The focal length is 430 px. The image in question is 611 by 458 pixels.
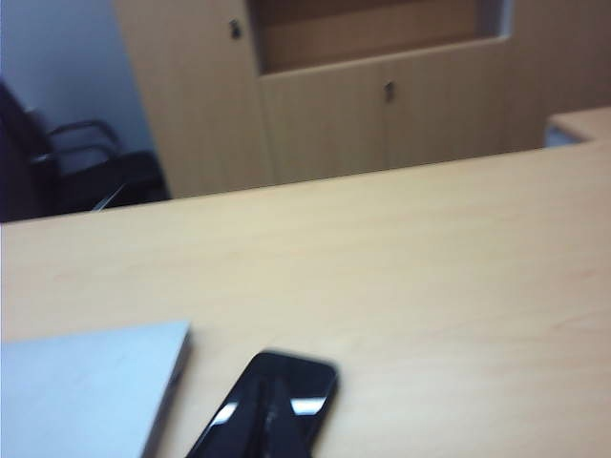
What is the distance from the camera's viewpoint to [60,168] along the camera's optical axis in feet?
7.626

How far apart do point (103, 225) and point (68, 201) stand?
1.388m

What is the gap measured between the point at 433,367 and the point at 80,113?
2508mm

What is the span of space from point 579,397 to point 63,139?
265.6cm

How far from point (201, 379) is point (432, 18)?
2169 mm

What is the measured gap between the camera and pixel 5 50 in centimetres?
219.7

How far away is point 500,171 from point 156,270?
1.737ft

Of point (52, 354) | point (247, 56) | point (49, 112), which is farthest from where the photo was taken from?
point (49, 112)

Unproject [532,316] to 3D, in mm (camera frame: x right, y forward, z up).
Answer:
(199, 392, -80)

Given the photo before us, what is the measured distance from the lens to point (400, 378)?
0.352 m

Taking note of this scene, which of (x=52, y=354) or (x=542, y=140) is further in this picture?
(x=542, y=140)

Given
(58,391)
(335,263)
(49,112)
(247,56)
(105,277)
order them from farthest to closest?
1. (49,112)
2. (247,56)
3. (105,277)
4. (335,263)
5. (58,391)

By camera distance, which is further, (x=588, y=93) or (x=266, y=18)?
(x=266, y=18)

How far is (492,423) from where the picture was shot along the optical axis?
1.002 ft

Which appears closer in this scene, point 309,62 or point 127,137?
point 309,62

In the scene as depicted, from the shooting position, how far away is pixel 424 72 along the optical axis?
5.867 ft

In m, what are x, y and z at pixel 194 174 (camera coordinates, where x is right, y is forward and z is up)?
(-0.537, 1.999, 0.246)

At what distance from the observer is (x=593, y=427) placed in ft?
0.954

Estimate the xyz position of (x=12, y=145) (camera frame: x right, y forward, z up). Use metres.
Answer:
(-1.271, 1.856, 0.350)

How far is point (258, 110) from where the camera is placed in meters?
1.862

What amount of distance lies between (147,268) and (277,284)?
19.3 cm

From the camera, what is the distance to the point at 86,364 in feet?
1.283

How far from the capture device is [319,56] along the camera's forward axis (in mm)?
2173
